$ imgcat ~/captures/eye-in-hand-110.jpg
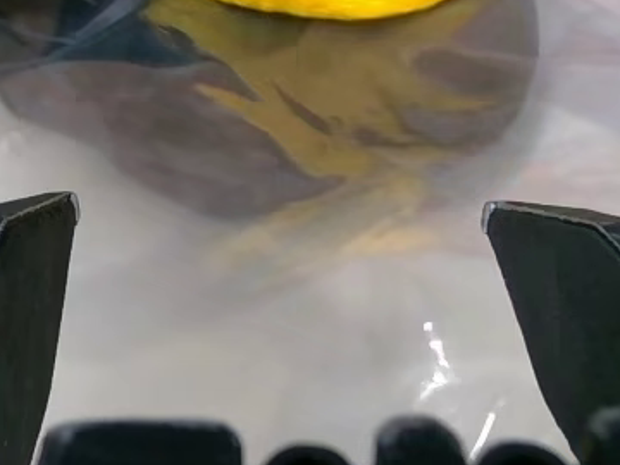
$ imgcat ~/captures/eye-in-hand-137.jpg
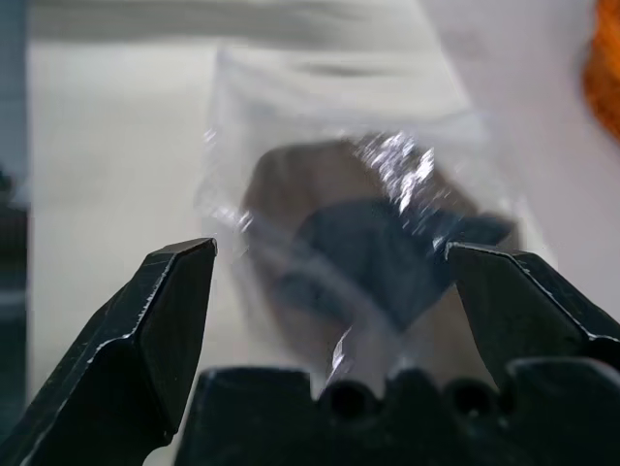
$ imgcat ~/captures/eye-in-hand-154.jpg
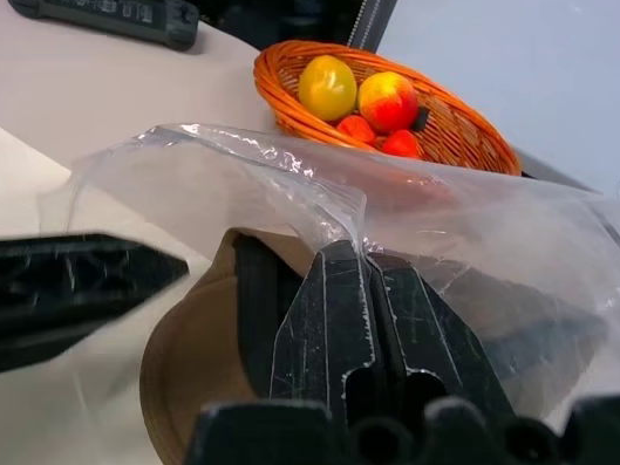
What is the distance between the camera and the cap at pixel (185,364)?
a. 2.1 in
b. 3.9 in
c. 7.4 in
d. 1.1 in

c. 7.4 in

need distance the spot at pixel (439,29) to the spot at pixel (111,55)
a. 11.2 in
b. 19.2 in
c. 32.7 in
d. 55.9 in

b. 19.2 in

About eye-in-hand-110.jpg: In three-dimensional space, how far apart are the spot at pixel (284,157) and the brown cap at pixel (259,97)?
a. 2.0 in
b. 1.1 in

b. 1.1 in

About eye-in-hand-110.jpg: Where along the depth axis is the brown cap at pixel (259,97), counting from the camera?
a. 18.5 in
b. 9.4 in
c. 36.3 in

b. 9.4 in

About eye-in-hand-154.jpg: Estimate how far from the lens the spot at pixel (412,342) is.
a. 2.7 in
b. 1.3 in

a. 2.7 in

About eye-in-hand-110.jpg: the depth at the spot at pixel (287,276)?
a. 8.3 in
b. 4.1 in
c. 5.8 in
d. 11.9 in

a. 8.3 in

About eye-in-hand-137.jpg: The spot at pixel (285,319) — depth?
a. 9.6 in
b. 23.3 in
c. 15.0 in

a. 9.6 in

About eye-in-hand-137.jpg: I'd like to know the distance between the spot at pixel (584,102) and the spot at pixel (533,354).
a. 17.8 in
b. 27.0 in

a. 17.8 in

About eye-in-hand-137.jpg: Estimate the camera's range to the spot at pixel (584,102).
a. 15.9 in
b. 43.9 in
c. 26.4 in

a. 15.9 in

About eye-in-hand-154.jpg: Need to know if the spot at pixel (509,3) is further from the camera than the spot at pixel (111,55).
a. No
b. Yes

b. Yes

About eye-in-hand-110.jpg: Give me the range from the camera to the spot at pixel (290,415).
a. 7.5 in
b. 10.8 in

a. 7.5 in

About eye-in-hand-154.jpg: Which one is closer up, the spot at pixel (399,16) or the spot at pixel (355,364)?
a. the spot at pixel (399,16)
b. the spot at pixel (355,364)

b. the spot at pixel (355,364)

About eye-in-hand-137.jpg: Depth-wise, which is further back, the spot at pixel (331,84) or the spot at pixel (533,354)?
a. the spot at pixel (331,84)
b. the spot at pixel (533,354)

a. the spot at pixel (331,84)

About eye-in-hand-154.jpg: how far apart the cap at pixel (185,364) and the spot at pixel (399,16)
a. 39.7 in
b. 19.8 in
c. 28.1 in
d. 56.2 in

c. 28.1 in

